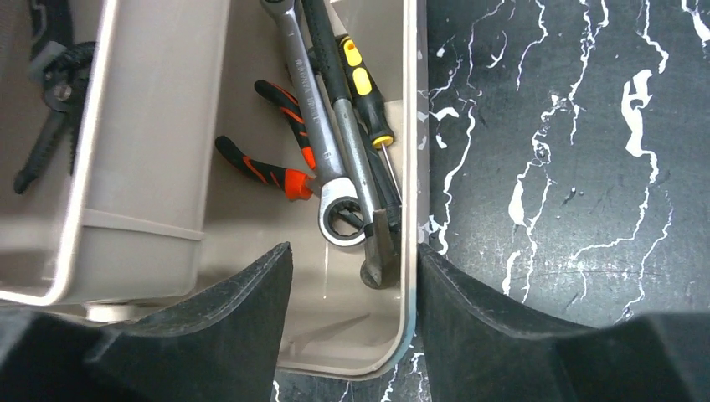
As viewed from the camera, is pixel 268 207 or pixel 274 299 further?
pixel 268 207

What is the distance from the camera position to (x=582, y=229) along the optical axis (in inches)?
8.02

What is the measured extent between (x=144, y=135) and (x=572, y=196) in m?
0.219

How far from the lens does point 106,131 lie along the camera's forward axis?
0.123 metres

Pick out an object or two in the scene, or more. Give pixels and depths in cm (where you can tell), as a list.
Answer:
- toolbox (410, 126)
- wrench (314, 109): 23.4 cm
- screwdriver (362, 84): 22.4 cm
- bench (544, 167): 21.8 cm

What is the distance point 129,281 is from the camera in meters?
0.131

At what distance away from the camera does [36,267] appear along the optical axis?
219 millimetres

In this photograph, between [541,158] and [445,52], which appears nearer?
[541,158]

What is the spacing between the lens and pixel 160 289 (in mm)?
141

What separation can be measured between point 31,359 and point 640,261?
241 mm

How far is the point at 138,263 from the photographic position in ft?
0.437

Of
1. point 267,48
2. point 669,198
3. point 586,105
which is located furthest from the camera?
point 267,48

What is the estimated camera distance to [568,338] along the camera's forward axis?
4.2 centimetres

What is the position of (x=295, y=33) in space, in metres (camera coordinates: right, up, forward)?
(-0.041, 0.114, 0.242)

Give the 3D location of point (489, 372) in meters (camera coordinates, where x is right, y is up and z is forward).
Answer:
(0.024, -0.030, 0.065)

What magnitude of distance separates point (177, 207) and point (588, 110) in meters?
0.230

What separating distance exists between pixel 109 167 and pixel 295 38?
6.32 inches

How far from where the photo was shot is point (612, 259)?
0.196m
